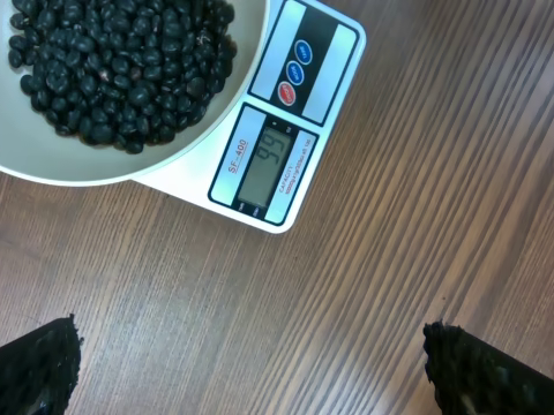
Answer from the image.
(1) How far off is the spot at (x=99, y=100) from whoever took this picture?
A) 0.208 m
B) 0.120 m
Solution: A)
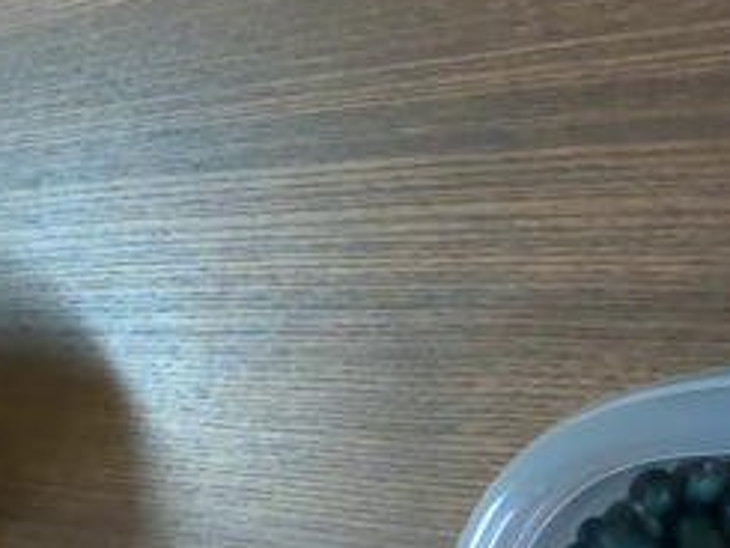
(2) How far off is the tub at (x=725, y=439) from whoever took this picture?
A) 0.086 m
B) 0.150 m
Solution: B)
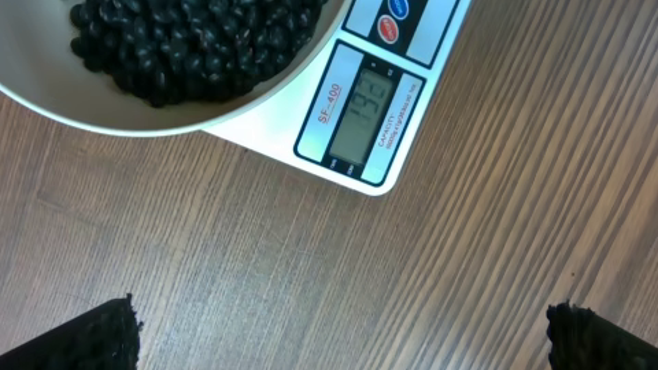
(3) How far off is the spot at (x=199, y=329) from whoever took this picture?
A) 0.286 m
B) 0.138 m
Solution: A)
